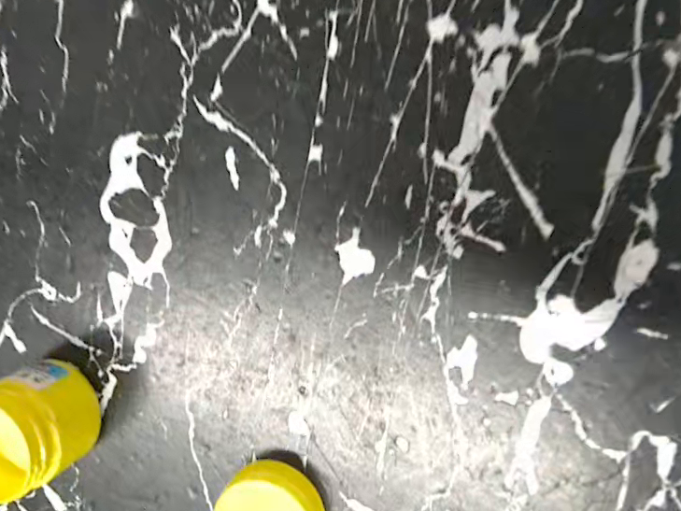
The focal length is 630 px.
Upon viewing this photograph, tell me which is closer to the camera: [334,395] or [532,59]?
[532,59]

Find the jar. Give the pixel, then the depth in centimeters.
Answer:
(23,435), 17.6 centimeters

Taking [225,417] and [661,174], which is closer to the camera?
[661,174]

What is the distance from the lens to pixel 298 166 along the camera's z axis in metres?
0.178

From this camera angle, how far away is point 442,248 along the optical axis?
0.171m

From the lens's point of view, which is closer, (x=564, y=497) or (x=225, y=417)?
(x=564, y=497)

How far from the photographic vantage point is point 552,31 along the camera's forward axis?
156mm

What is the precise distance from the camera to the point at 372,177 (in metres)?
0.173

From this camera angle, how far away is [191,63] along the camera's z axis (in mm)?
181

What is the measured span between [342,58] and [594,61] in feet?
0.209

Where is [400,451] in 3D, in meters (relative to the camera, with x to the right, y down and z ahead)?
(0.017, 0.053, 0.183)

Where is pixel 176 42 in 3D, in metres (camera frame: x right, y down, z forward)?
(-0.048, -0.058, 0.181)

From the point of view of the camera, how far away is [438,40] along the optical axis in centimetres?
16.3

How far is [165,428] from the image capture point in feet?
0.662

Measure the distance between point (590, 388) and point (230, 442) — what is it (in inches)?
4.21

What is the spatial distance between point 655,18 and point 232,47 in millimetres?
109

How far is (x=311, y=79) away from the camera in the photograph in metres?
0.173

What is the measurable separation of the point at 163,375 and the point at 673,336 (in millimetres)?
146
